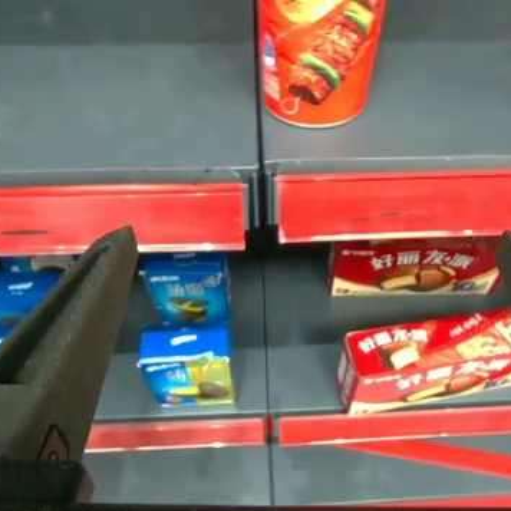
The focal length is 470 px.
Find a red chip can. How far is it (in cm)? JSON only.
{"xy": [319, 35], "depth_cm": 25.8}
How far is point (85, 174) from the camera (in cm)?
27.1
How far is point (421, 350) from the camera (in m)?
0.55
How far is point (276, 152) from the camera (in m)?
0.29
